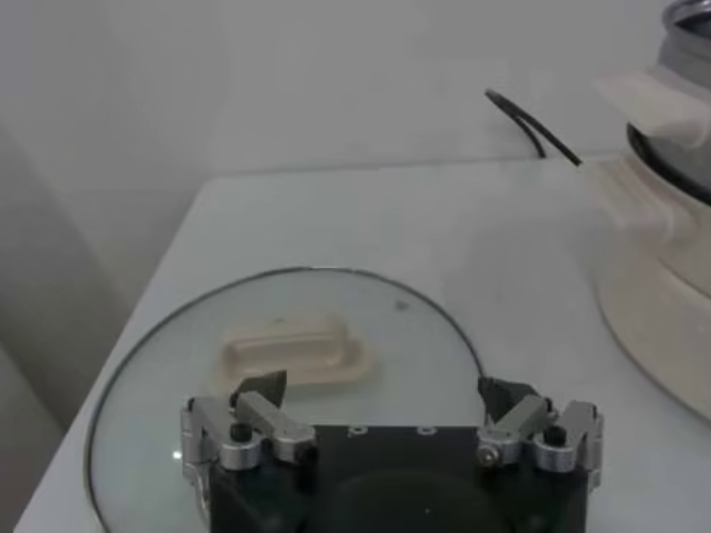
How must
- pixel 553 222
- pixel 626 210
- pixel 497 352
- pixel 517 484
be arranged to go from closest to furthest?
1. pixel 517 484
2. pixel 626 210
3. pixel 497 352
4. pixel 553 222

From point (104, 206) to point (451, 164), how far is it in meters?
0.464

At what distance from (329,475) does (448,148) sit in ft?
1.784

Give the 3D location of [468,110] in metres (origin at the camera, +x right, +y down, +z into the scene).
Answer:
(0.140, -0.192, 0.592)

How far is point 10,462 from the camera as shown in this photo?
60.6 centimetres

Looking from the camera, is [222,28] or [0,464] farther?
[0,464]

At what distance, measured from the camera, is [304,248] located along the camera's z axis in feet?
1.623

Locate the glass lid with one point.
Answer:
(154, 362)

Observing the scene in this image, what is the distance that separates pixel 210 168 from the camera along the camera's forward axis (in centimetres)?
62.0

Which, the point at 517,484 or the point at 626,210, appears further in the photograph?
the point at 626,210

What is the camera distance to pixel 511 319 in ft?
1.303

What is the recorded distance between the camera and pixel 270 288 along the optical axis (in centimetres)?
43.4

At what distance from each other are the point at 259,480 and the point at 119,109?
564 millimetres

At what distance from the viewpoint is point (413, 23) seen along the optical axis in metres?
0.533

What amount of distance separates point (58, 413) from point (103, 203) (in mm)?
457

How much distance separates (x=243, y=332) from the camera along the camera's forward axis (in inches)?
12.52

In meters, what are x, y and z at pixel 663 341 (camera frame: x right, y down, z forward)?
(0.205, 0.050, 0.314)

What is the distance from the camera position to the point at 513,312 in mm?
404
